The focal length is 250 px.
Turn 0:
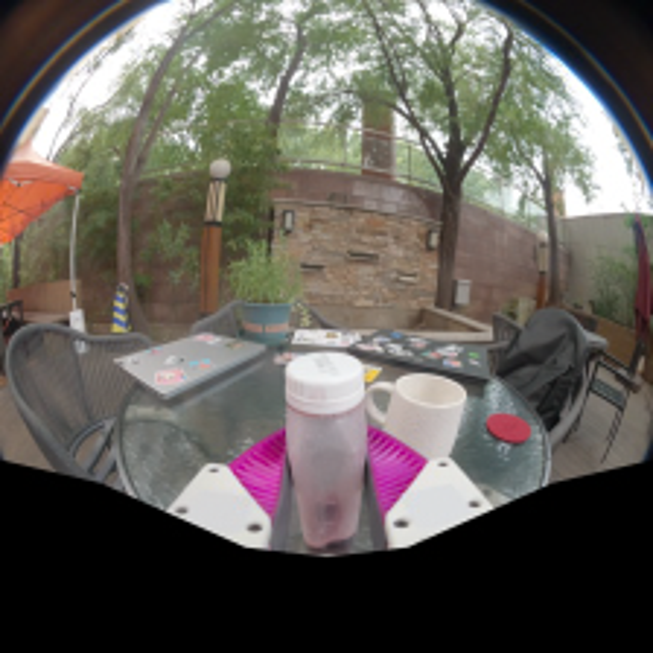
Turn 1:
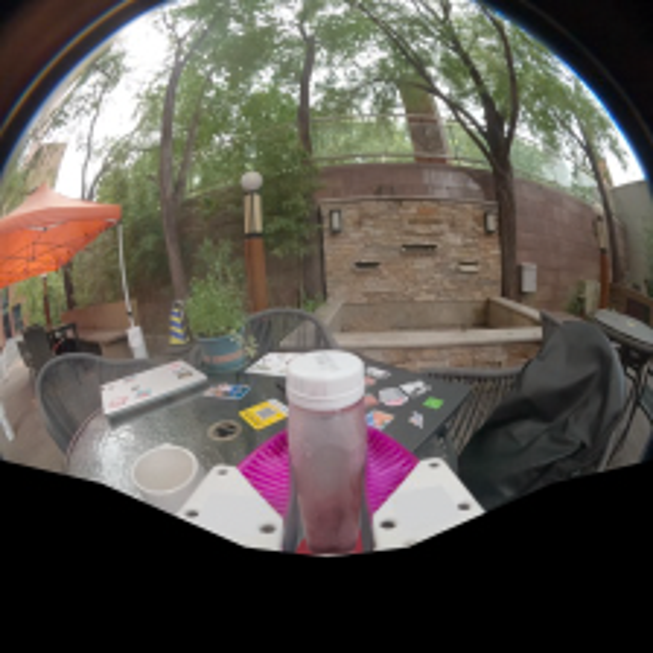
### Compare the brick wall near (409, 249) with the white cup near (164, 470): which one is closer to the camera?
the white cup

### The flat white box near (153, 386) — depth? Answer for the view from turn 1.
about 48 cm

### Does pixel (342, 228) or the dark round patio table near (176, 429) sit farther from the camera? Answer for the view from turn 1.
pixel (342, 228)

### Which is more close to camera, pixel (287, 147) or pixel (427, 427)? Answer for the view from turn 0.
pixel (427, 427)

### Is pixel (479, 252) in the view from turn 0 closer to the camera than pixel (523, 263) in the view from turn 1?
no

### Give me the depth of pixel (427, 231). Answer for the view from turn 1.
about 313 cm

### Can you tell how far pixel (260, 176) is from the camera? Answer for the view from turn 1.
about 243 cm

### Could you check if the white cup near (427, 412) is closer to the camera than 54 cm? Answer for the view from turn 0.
yes

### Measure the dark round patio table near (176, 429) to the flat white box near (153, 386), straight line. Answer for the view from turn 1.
about 21 cm

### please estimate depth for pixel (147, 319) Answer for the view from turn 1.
about 329 cm

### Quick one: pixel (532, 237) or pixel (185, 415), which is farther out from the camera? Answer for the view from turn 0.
pixel (532, 237)

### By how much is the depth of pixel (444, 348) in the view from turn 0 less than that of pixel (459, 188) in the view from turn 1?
229 cm

